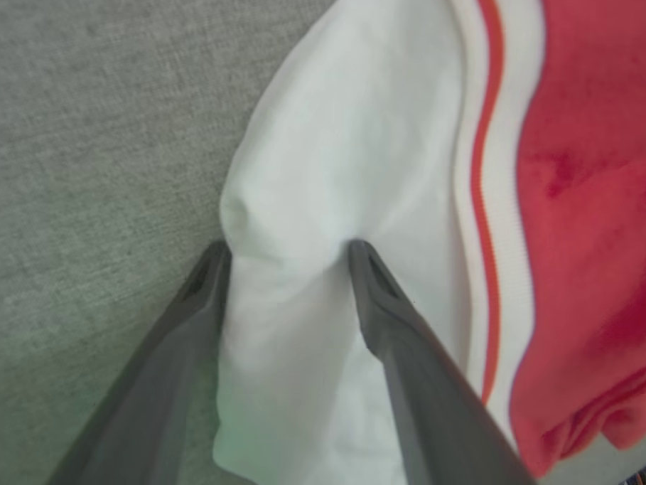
<question>I need the actual distance from the surface at column 219, row 29 to the surface at column 26, row 146, not the on-screen one. Roughly is fine.</question>
<answer>Somewhere around 2 in.</answer>
<question>which one closer to camera, the surface at column 492, row 163 or the surface at column 99, row 36?</question>
<answer>The surface at column 99, row 36, it seems.</answer>
<question>How far off is the surface at column 99, row 36 from the surface at column 33, row 443? Roughly is fine.</question>
<answer>Straight line: 4 in.</answer>
<question>Camera-to-surface at column 47, row 194 range? Roughly is fine.</question>
<answer>I'd say 3 in.</answer>
